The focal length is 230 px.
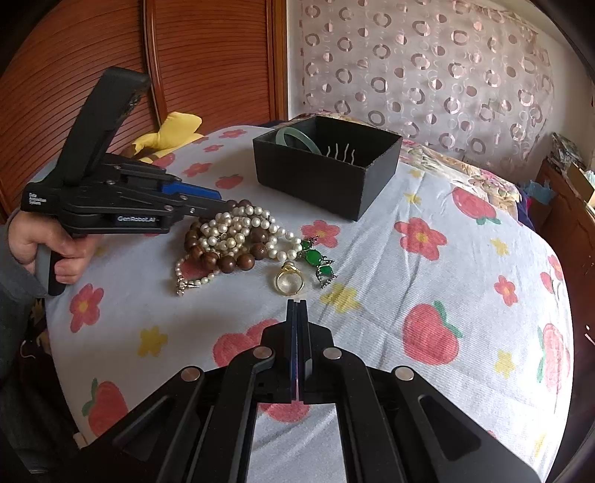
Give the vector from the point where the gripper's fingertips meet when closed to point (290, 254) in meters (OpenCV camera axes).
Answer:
(-0.006, -0.034, 0.048)

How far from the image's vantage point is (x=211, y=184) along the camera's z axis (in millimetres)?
268

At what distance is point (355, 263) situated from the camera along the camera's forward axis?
17.8 cm

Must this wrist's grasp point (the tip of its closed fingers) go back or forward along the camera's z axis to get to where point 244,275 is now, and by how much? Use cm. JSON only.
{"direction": "forward", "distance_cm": 4.2}

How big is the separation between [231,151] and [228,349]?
1.013 feet

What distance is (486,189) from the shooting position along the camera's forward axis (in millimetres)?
790

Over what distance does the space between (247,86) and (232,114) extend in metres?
0.188

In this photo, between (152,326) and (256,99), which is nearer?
(152,326)

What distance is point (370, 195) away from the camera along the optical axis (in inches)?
8.24

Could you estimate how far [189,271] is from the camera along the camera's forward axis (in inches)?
6.84

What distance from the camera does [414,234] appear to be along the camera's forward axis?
19.9cm

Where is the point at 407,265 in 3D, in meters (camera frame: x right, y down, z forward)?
(0.092, 0.012, 0.175)

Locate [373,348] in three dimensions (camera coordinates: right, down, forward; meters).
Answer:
(0.049, 0.062, 0.130)

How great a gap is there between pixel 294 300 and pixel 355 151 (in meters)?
0.217

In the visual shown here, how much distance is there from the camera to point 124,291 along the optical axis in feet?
0.518

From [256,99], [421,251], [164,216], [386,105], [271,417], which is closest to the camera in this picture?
[271,417]

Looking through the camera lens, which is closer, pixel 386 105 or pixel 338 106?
pixel 386 105

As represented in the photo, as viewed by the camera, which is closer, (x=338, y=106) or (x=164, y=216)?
(x=164, y=216)

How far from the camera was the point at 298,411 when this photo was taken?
10.5cm

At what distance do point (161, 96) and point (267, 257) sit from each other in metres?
0.864

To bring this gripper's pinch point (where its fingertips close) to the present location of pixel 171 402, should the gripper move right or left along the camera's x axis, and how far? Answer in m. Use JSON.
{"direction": "left", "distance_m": 0.040}

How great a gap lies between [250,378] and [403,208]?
225mm

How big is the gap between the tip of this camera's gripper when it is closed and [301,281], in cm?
4.0

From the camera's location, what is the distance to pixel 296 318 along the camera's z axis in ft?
0.345

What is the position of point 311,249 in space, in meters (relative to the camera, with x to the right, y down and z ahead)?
(0.012, -0.001, 0.188)

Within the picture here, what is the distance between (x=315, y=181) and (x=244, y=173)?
11.9 cm

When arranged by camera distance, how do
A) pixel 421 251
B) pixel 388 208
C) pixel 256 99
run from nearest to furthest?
pixel 421 251, pixel 388 208, pixel 256 99
